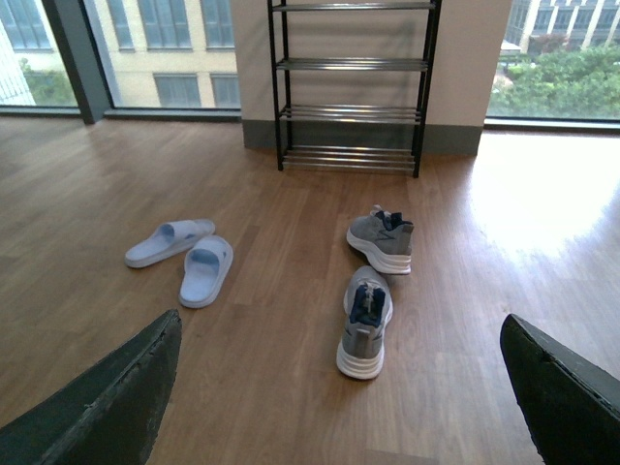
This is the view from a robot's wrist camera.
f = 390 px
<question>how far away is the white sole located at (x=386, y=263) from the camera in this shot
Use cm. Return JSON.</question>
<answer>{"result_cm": 87.0}</answer>
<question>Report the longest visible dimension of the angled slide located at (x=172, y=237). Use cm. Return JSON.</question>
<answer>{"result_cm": 23.0}</answer>
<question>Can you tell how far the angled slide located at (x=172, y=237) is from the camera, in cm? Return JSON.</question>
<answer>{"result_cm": 97.3}</answer>
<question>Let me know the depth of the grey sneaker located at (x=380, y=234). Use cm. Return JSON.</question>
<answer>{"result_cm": 90.8}</answer>
